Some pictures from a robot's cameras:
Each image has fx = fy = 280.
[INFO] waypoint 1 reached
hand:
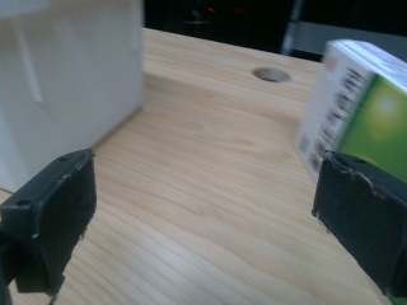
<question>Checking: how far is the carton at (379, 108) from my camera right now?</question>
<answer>155 mm from the camera.</answer>
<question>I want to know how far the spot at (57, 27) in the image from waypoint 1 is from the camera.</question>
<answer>It's about 151 mm away.</answer>
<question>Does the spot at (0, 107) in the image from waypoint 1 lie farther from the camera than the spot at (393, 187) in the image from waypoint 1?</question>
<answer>Yes</answer>
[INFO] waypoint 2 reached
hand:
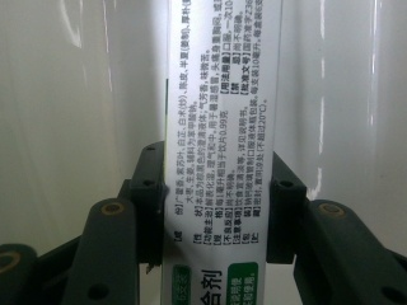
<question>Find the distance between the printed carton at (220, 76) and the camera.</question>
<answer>75 mm, roughly.</answer>
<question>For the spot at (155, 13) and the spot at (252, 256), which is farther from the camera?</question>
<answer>I think the spot at (155, 13).</answer>
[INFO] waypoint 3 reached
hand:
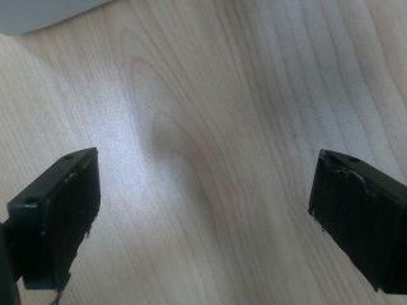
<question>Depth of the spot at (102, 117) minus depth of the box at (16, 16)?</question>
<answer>Roughly 32 mm farther from the camera.</answer>
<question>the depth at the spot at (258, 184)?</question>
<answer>Its depth is about 148 mm.</answer>
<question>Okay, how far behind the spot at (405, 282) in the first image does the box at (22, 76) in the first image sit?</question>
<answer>It's 71 mm deeper.</answer>
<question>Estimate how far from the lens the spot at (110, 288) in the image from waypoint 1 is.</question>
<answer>I'd estimate 141 mm.</answer>
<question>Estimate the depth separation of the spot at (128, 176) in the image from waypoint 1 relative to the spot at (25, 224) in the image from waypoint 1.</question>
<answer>Close to 150 mm.</answer>
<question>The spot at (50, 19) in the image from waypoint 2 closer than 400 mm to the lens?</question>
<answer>Yes</answer>
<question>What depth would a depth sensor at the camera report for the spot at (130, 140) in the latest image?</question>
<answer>Roughly 143 mm.</answer>
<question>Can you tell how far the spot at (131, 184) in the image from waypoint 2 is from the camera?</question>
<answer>The camera is 77 mm from the spot at (131, 184) in the image from waypoint 2.</answer>
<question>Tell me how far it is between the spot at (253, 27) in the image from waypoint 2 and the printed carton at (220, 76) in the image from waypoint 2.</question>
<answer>Approximately 16 mm.</answer>
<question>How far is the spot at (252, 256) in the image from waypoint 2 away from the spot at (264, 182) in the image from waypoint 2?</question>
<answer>Around 21 mm.</answer>
